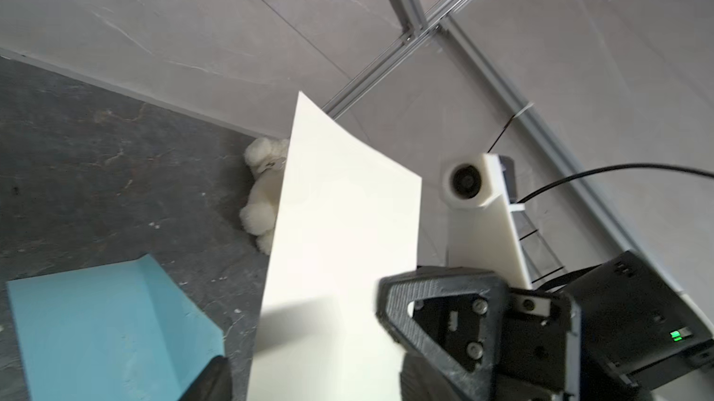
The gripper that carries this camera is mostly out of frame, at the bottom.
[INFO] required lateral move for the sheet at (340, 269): Right
